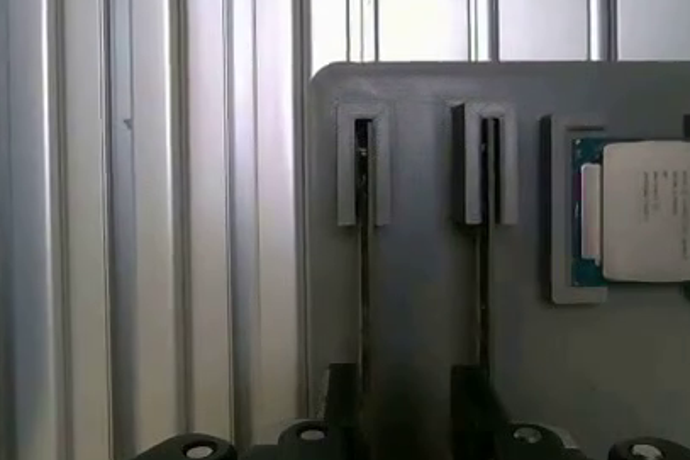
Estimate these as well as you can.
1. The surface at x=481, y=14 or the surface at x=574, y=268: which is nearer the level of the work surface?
the surface at x=481, y=14
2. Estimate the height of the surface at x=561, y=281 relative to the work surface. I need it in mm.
20 mm
